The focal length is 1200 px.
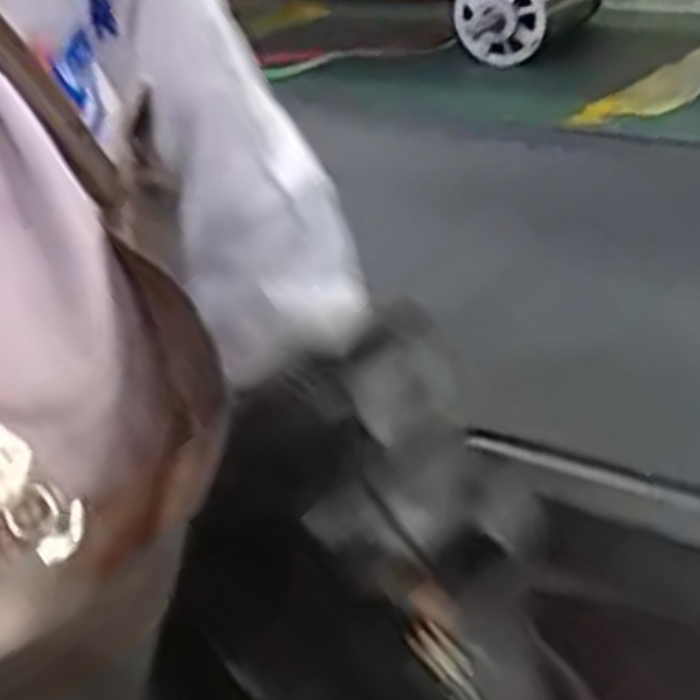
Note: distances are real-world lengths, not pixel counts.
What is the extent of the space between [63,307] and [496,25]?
31.66 inches

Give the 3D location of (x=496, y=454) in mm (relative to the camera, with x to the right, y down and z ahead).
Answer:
(52, 37, 426)

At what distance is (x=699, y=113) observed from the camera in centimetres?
79.4

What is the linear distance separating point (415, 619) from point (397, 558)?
18 millimetres

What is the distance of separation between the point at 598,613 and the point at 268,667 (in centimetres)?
17.4

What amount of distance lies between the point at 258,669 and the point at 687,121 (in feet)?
1.83

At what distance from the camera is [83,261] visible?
0.23 metres

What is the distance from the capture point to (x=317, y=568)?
1.114ft

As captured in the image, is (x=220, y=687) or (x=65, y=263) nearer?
(x=65, y=263)

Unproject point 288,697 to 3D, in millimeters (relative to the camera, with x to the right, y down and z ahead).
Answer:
(-16, 93, 337)

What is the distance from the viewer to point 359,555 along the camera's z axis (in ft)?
1.11

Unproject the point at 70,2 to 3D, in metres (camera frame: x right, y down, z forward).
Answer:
(-0.056, -0.070, 0.242)

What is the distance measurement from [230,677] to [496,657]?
0.07 meters

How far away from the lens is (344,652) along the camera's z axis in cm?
33.3

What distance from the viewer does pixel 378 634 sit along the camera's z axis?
331 millimetres

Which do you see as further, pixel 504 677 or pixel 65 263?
pixel 504 677

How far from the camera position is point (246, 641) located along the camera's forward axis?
345 mm

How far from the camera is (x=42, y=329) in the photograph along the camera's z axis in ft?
0.75

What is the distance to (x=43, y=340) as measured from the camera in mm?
229

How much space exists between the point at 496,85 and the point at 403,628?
2.385ft
